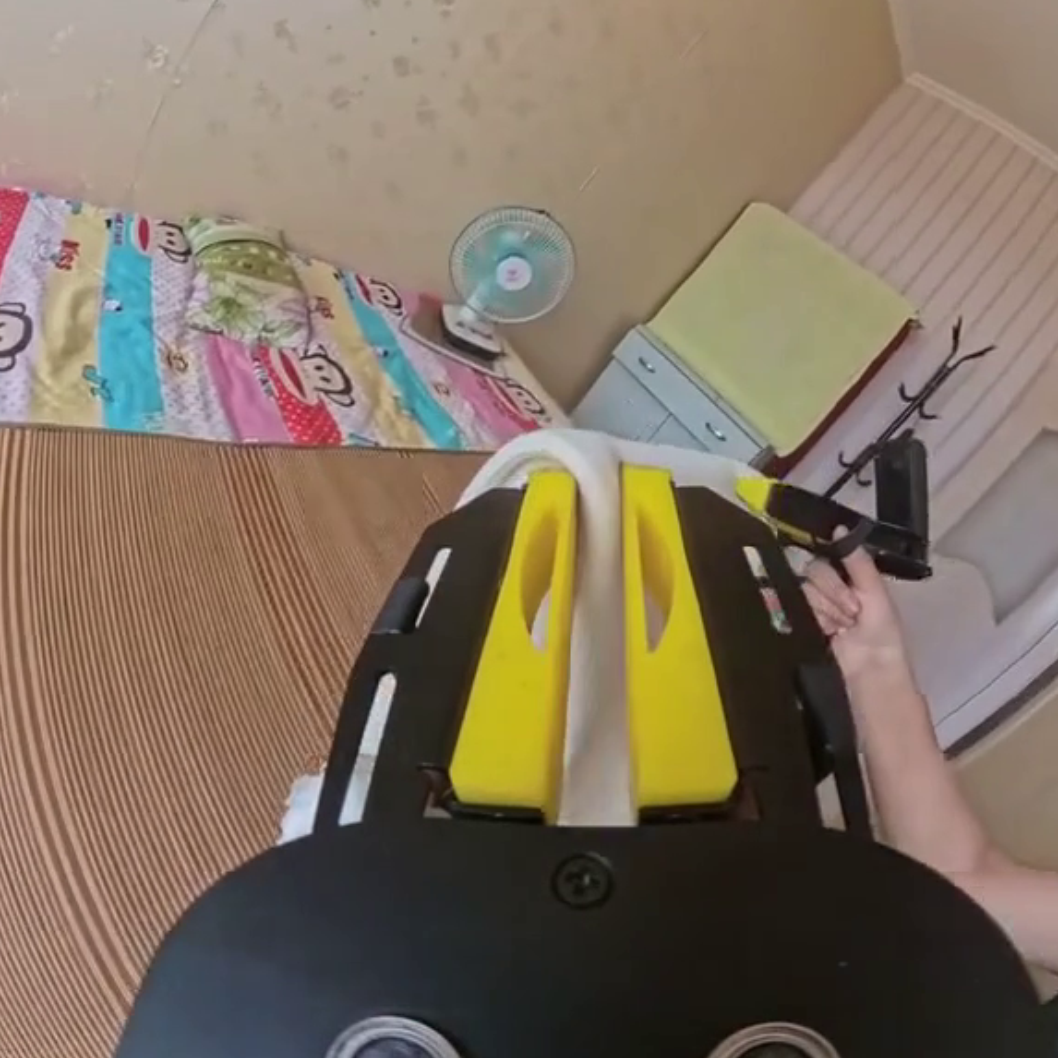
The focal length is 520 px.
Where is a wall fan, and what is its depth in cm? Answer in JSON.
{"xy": [510, 264], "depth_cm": 133.5}
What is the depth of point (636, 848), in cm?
4.9
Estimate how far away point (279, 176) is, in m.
1.007
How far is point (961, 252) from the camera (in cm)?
206.5
